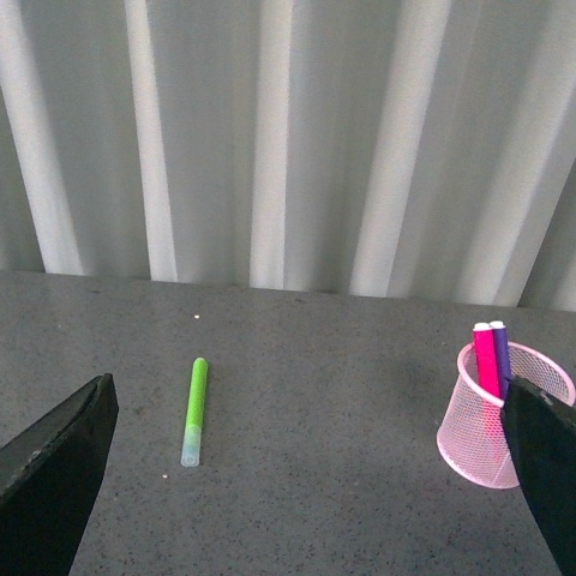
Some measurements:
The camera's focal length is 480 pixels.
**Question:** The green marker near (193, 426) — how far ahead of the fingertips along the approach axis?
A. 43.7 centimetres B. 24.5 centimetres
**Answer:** B

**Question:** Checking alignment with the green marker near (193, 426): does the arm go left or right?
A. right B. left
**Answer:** B

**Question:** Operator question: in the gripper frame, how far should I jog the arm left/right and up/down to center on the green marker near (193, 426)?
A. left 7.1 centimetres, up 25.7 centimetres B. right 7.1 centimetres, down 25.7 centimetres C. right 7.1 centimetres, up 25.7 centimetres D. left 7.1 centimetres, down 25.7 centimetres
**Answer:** D

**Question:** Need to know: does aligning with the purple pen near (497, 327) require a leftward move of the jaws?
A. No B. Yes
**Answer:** A

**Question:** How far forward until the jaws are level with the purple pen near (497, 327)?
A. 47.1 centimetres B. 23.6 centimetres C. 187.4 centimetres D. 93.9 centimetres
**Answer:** B

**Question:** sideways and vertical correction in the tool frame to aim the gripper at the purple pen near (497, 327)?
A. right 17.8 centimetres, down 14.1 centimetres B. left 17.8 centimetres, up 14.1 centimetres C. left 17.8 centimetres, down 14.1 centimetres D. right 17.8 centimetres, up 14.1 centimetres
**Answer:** A

